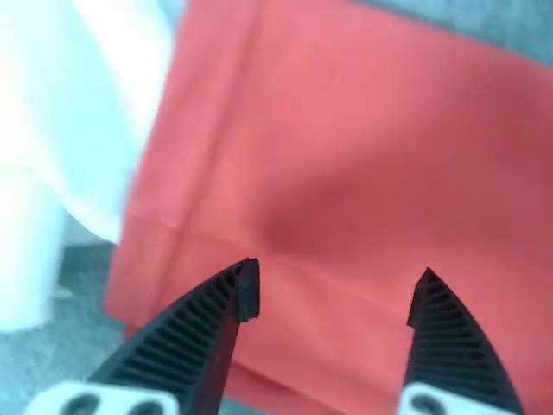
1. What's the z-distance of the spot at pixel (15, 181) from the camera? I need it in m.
~0.116 meters
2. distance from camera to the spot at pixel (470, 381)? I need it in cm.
~7.9 centimeters
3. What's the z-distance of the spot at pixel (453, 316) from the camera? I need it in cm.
~10.0 centimeters
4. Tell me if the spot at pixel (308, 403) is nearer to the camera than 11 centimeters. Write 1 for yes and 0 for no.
0
